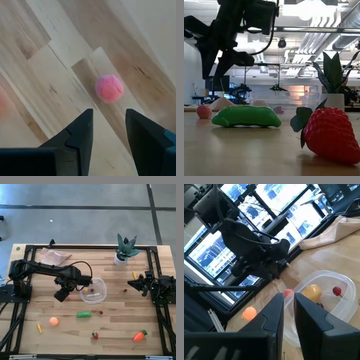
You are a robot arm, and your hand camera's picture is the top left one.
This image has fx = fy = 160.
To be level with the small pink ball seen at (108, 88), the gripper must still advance 3 in.
